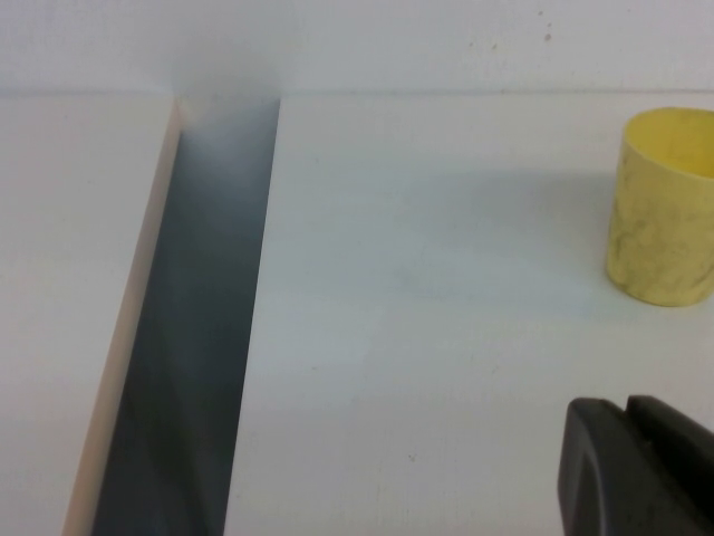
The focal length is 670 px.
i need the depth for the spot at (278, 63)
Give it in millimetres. 553
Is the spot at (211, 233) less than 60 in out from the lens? yes
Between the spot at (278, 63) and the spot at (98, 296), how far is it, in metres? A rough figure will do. 0.27
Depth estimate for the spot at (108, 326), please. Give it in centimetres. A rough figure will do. 36
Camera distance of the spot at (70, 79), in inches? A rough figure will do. 22
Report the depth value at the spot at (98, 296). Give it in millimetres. 374
